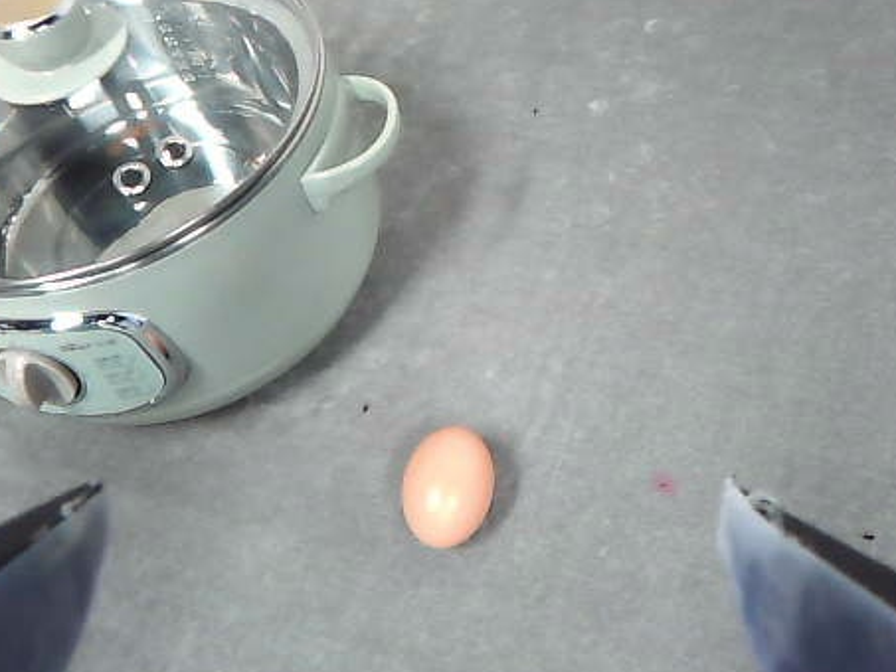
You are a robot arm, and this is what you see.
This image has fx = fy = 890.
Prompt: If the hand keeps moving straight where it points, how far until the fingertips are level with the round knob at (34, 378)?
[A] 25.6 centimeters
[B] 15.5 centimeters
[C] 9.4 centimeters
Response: A

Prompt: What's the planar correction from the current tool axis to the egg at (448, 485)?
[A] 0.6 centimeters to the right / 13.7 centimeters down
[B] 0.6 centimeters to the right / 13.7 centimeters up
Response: A

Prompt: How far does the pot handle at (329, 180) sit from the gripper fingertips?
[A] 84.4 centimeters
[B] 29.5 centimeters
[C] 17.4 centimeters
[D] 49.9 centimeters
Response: B

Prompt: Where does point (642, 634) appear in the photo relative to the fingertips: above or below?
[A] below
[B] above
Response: A

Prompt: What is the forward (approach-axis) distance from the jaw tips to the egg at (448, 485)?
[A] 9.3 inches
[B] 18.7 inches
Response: A

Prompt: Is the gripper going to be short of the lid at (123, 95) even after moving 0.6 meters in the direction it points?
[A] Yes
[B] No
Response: B

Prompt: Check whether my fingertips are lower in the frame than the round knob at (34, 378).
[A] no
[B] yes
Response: B

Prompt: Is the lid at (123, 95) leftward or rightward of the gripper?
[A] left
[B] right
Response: A

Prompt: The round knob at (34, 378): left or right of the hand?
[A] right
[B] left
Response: B

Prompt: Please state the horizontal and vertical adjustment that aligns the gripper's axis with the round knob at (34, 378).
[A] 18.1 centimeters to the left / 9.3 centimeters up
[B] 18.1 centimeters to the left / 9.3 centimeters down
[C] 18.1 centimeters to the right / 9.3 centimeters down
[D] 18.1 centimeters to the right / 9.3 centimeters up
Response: B

